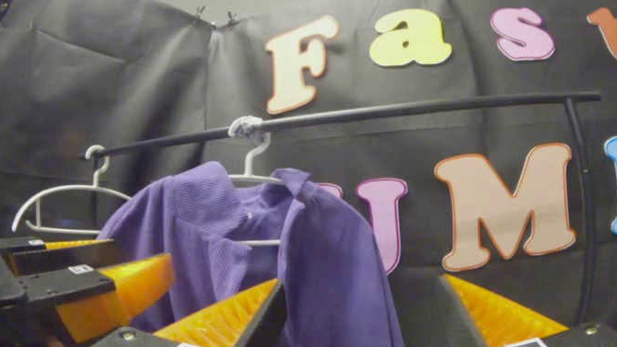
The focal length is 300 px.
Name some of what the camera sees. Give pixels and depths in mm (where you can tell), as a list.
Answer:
- purple ribbed shirt [311, 282]: 386 mm
- empty white hanger [53, 208]
- black rail [413, 109]: 353 mm

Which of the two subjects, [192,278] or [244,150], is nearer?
[192,278]

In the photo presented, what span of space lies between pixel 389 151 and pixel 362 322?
457mm

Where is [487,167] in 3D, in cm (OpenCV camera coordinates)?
(39.4, -1.0, 56.5)

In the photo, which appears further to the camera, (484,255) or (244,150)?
(244,150)

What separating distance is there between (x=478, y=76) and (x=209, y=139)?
0.685 metres

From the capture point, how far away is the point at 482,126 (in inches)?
24.13

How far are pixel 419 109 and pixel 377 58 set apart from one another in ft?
1.729

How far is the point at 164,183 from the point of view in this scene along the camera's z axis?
341 mm

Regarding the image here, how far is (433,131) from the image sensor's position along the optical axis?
2.164 feet

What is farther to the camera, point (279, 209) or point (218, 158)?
point (218, 158)

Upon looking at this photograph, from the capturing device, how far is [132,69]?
73.0 cm

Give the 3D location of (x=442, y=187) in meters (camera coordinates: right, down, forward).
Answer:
(0.307, 0.039, 0.627)

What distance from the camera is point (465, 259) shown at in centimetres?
57.5

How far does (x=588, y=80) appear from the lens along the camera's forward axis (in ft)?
1.664

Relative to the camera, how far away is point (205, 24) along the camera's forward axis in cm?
104.1

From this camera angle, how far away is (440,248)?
60.8 cm

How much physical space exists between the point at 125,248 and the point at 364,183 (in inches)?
21.83
